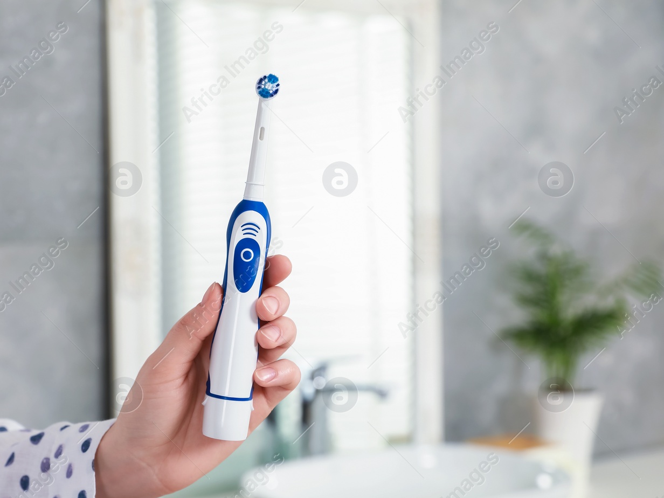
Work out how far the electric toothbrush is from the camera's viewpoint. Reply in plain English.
65.0 cm from the camera.
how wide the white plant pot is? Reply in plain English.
It's about 9.2 cm across.
